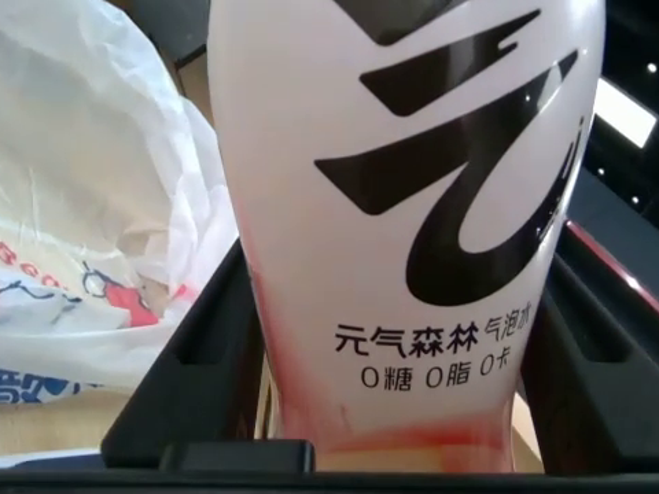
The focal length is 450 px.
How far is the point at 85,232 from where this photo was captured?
1.199ft

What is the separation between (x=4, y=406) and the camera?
0.684 ft

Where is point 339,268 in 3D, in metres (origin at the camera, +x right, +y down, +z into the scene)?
(0.002, 0.003, 0.066)

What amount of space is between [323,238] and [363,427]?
0.04 m

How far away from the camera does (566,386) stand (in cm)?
7.7

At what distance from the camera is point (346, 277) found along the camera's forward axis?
0.07m

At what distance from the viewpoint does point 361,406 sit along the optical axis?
79 mm

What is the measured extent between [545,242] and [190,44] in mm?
635

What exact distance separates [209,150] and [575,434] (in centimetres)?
36.2

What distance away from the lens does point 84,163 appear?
1.254 feet

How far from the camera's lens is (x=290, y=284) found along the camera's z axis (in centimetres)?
7.1

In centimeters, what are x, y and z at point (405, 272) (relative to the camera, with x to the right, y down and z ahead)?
(1.1, 0.4, 6.5)

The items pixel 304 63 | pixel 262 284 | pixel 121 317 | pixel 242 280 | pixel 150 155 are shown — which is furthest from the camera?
pixel 150 155

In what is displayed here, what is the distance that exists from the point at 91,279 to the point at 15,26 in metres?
0.18

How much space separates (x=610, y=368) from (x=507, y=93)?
51 millimetres

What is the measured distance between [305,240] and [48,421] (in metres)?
0.22

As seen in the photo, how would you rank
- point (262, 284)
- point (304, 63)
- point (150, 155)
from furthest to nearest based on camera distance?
point (150, 155)
point (262, 284)
point (304, 63)

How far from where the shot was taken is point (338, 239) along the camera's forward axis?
6.4 cm

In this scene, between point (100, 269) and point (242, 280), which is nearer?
point (242, 280)

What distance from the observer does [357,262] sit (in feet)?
0.21

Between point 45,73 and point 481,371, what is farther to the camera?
point 45,73

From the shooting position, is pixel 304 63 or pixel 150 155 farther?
pixel 150 155

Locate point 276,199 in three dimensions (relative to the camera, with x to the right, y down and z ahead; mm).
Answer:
(-7, -7, 64)
